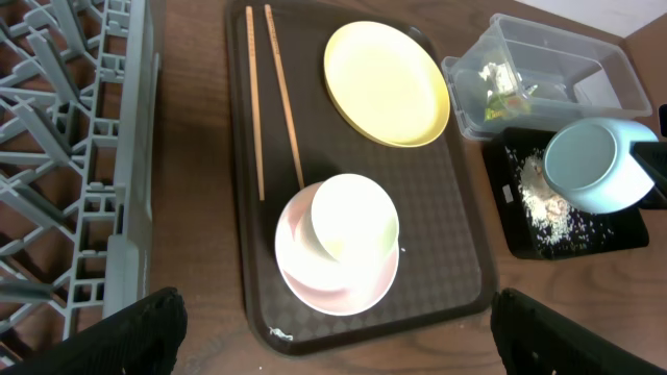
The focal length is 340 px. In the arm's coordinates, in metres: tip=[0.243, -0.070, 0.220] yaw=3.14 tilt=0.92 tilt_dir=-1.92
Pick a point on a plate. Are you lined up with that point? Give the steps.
Plate: pixel (386, 81)
Going straight down, the gripper lands at: (226, 319)
Gap right in the picture ≈ 0.167 m
Gap up in the picture ≈ 0.298 m
Picture right, in the arm's axes = (cos(yaw), sin(yaw)) = (cos(3.14), sin(3.14)) = (-1.000, 0.002)
Picture up, in the arm's axes = (-sin(yaw), cos(yaw)) = (-0.002, -1.000)
Move = gap right × picture right + gap up × picture up = 0.167 × (-1.000, 0.002) + 0.298 × (-0.002, -1.000) = (-0.168, -0.298) m
Goal = tip + move = (0.243, -0.070) + (-0.168, -0.298) = (0.075, -0.368) m
Length of the move = √((-0.168)² + (-0.298)²) = 0.342 m
Lined up (within 0.02 m)? 0.342 ≥ 0.02, so no
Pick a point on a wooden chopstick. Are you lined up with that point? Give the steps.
Wooden chopstick: pixel (295, 155)
Going straight down, the gripper lands at: (226, 319)
Gap right in the picture ≈ 0.051 m
Gap up in the picture ≈ 0.165 m
Picture right, in the arm's axes = (cos(yaw), sin(yaw)) = (cos(3.14), sin(3.14)) = (-1.000, 0.002)
Picture up, in the arm's axes = (-sin(yaw), cos(yaw)) = (-0.002, -1.000)
Move = gap right × picture right + gap up × picture up = 0.051 × (-1.000, 0.002) + 0.165 × (-0.002, -1.000) = (-0.051, -0.165) m
Goal = tip + move = (0.243, -0.070) + (-0.051, -0.165) = (0.192, -0.235) m
Length of the move = √((-0.051)² + (-0.165)²) = 0.173 m
Lined up (within 0.02 m)? 0.173 ≥ 0.02, so no
